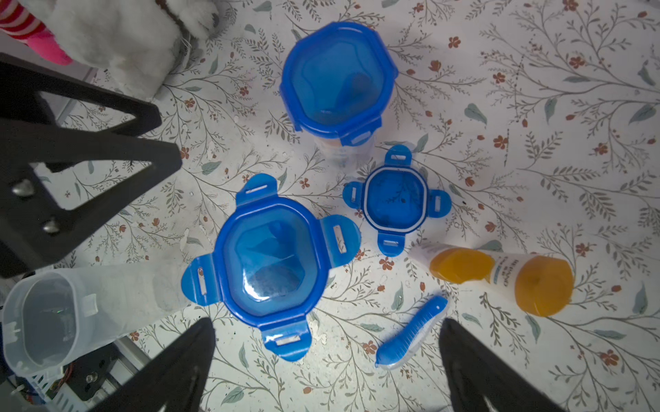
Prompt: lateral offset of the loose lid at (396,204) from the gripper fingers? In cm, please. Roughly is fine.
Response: right 9 cm

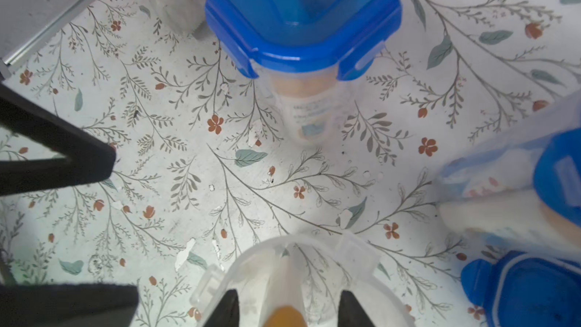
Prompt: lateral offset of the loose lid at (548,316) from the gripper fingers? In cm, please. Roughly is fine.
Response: right 20 cm

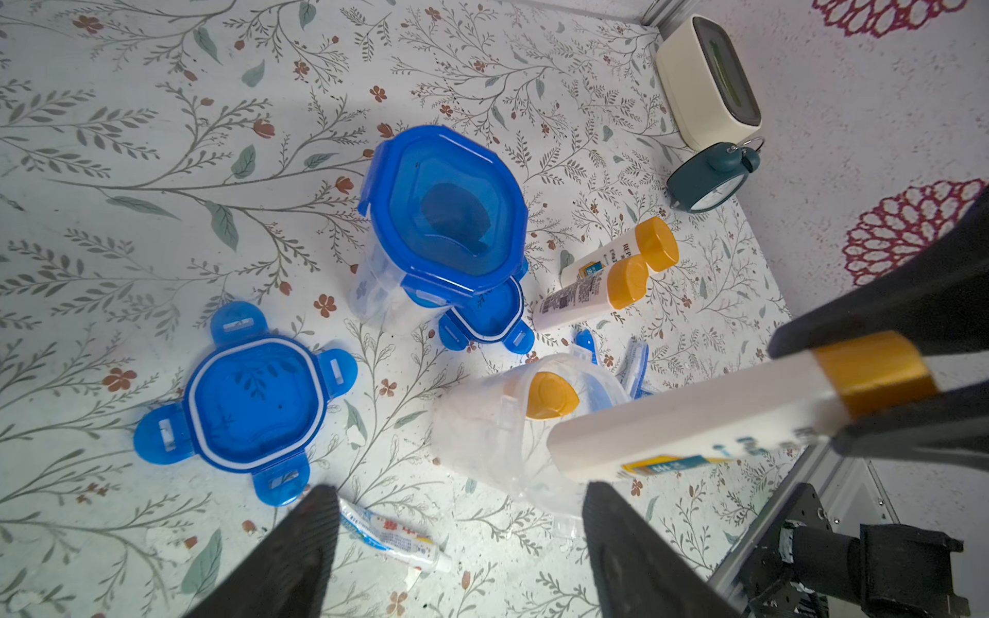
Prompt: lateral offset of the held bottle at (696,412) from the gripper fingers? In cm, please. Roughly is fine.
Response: right 8 cm

